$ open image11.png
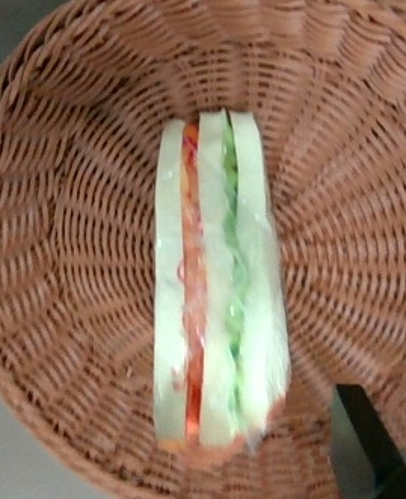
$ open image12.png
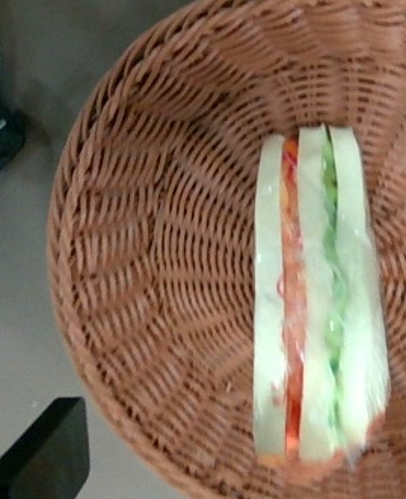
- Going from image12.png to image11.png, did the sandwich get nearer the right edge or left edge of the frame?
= left edge
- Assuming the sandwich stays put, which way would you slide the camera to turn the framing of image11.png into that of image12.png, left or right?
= left
